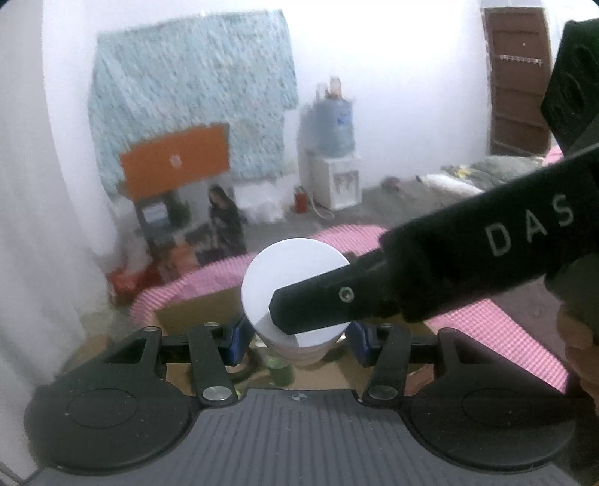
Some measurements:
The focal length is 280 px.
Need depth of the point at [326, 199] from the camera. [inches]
I'd estimate 72.0 in.
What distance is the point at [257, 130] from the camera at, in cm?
The depth is 160.7 cm.
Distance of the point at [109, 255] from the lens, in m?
It's about 1.234 m away.
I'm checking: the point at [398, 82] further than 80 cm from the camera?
yep
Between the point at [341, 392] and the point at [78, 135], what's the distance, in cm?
I'd say 158.3 cm.
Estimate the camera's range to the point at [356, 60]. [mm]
The camera is 1590 mm from the point at [356, 60].
